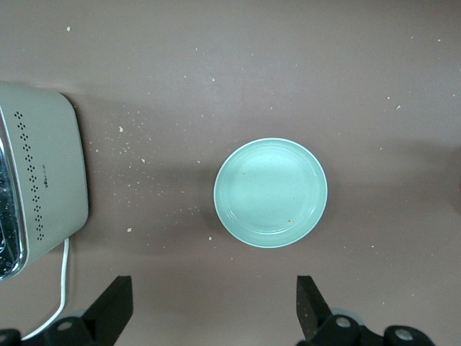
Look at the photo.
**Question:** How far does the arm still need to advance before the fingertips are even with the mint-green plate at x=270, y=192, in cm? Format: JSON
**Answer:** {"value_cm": 34.2}

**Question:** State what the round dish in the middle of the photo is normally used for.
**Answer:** It is normally used for serving or holding food.

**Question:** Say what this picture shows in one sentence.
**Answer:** A round mint-green plate sits on a crumb-strewn grey-brown surface, with a pale appliance that looks like a toaster at the left and two dark gripper fingers at the bottom.

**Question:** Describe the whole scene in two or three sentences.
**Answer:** The camera looks down at a plain grey-brown surface scattered with small pale crumbs. A mint-green plate lies near the centre, and a pale appliance with rows of small vent holes and a white cord is partly visible at the left. Two black gripper fingers reach in from the bottom corners.

